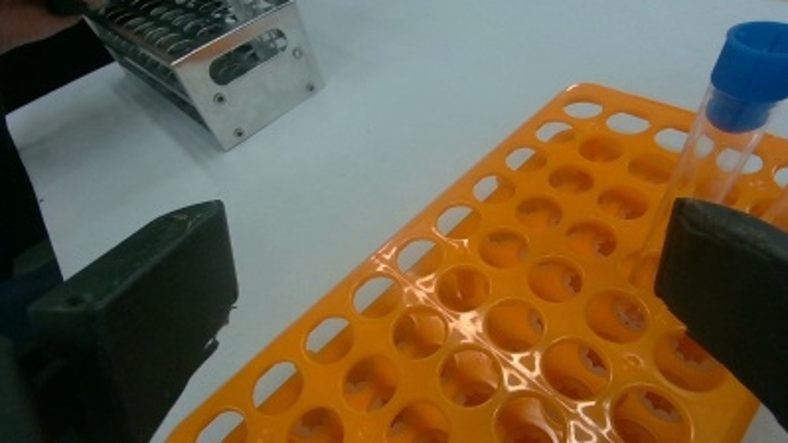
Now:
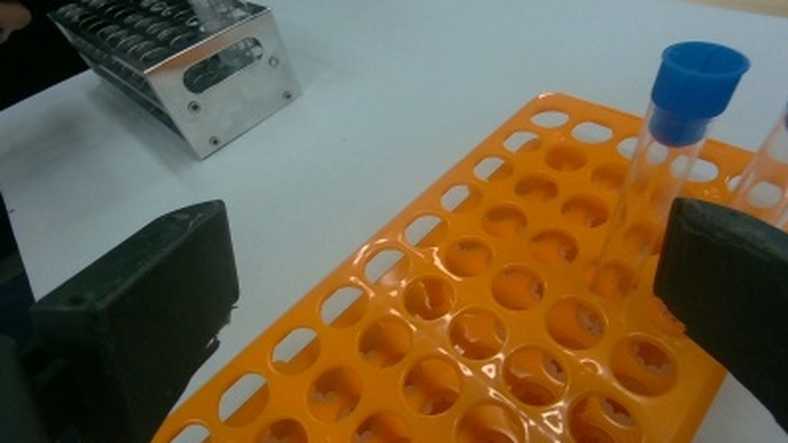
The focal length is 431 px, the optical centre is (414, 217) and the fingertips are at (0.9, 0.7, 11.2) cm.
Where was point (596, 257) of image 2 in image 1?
[636, 250]
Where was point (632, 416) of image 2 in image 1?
[677, 411]
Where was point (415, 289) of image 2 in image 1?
[448, 280]
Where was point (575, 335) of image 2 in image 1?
[612, 329]
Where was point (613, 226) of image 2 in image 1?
[656, 218]
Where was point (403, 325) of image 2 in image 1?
[437, 315]
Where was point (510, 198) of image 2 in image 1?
[544, 189]
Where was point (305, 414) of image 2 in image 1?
[340, 402]
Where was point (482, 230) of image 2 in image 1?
[516, 221]
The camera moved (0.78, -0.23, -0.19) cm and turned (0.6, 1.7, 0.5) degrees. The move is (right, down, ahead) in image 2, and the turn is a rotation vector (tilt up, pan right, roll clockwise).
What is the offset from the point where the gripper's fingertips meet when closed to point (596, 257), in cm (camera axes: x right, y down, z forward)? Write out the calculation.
Match in image 1: (636, 250)
Lens distortion: small
Corrected for the turn = (636, 250) rotated by (-0.6, -1.7, -0.5) degrees = (621, 252)
Shift in x = 621 - 596 = 25 px
Pixels from centre = 621 - 414 = 207 px
Depth = (focal length * move right - pixels from centre * move ahead) / shift = (431 * 0.78 - 207 * (-0.19)) / 25 = (336.18 - (-39.33)) / 25 = 375.51 / 25 = 15.0 cm
Right of the camera = (x - centre x) * depth / focal length = (596 - 414) * 15.0 / 431 = 6.3 cm
Down from the camera = (y - centre y) * depth / focal length = (257 - 217) * 15.0 / 431 = 1.4 cm
From the fingertips = (right, down, depth) - fingertips = (6.3, 1.4, 15.0) - (0.9, 0.7, 11.2) = (5.4, 0.7, 3.8) cm
Between the fingers? no
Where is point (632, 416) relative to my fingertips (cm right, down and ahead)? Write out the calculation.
Match in image 1: (677, 411)
Lens distortion: small
Corrected for the turn = (677, 411) rotated by (-0.6, -1.7, -0.5) degrees = (663, 411)
Shift in x = 663 - 632 = 31 px
Pixels from centre = 663 - 414 = 249 px
Depth = (focal length * move right - pixels from centre * move ahead) / shift = (431 * 0.78 - 249 * (-0.19)) / 31 = (336.18 - (-47.31)) / 31 = 383.49 / 31 = 12.4 cm
Right of the camera = (x - centre x) * depth / focal length = (632 - 414) * 12.4 / 431 = 6.3 cm
Down from the camera = (y - centre y) * depth / focal length = (416 - 217) * 12.4 / 431 = 5.7 cm
From the fingertips = (right, down, depth) - fingertips = (6.3, 5.7, 12.4) - (0.9, 0.7, 11.2) = (5.4, 5.0, 1.2) cm
Between the fingers? no
